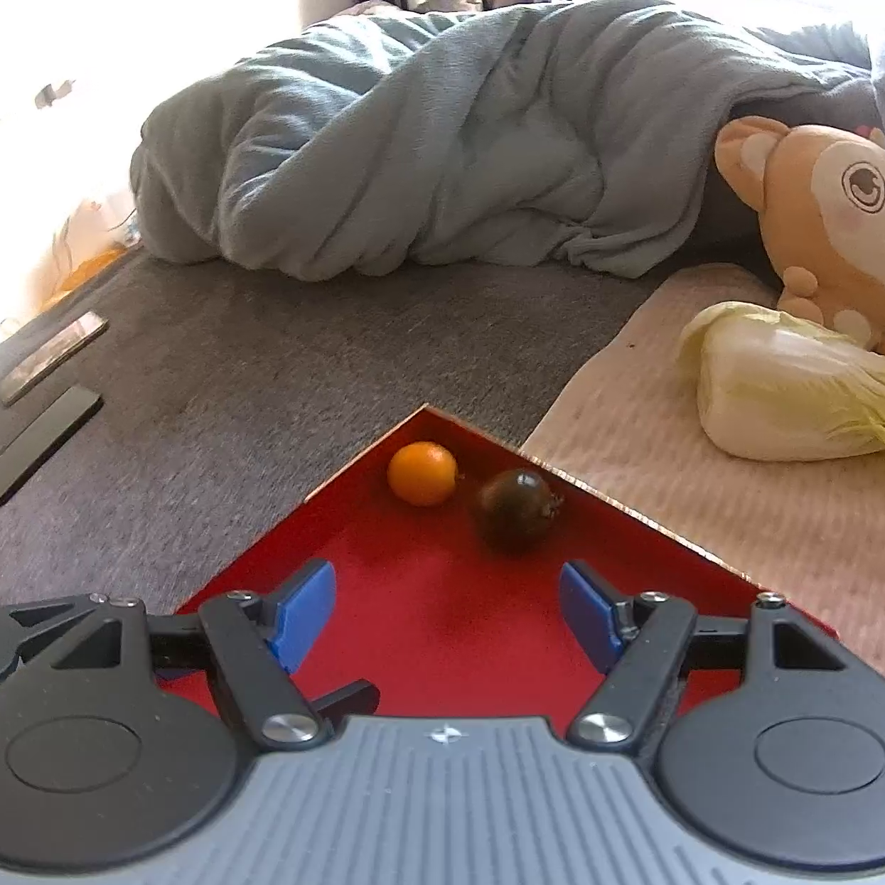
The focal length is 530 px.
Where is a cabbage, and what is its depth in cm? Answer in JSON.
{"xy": [805, 392], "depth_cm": 23.3}
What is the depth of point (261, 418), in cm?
36.3
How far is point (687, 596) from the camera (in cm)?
22.0
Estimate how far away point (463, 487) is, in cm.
28.4
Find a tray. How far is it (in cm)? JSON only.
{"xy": [450, 640], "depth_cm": 22.9}
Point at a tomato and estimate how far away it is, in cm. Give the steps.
Position in the image: (514, 509)
Opposite edges: (494, 547), (532, 473)
Span in the image = √((532 - 494)² + (547 - 473)²) = 83 px
Real span ≈ 3.9 cm
Distance from the camera = focal length · real span / span in the image = 530 · 3.9 / 83 = 24.9 cm
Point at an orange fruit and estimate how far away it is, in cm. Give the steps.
Position in the image: (423, 473)
Opposite edges: (386, 474), (458, 474)
Span in the image = 458 - 386 = 72 px
Real span ≈ 3.7 cm
Distance from the camera = focal length · real span / span in the image = 530 · 3.7 / 72 = 27.2 cm
